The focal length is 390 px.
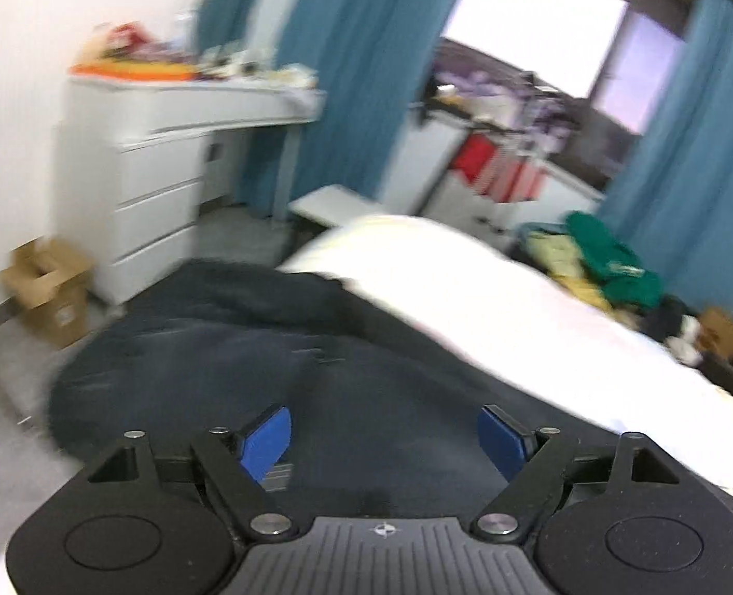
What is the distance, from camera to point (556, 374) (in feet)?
1.838

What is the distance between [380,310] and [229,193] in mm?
2078

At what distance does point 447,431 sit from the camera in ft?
1.101

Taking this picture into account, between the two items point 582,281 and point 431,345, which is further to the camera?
point 582,281

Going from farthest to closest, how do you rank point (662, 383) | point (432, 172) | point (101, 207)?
point (432, 172) → point (101, 207) → point (662, 383)

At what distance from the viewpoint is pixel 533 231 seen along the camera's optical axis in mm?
1714

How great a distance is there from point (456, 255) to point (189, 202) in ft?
3.201

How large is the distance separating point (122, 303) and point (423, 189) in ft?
5.135

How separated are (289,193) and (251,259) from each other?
53.6 cm

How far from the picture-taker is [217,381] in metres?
0.295

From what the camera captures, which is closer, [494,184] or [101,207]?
[101,207]

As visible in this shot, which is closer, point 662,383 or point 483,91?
point 662,383

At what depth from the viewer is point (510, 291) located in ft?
2.420

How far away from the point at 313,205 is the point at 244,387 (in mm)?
1217

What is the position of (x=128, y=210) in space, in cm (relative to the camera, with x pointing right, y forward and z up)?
(-70.2, 97.3, 26.5)

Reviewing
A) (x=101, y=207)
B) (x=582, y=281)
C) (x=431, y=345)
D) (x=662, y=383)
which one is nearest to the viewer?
(x=431, y=345)

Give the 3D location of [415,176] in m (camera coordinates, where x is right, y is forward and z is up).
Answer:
(0.259, 2.028, 0.658)

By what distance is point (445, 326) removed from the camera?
0.566 metres

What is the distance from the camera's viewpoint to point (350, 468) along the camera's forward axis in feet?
0.926

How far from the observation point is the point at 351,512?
0.253 metres

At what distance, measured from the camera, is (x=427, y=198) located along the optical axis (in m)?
1.289

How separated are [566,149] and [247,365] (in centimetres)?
212.1

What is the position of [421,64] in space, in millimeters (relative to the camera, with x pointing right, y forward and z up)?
(264, 1712, 1193)
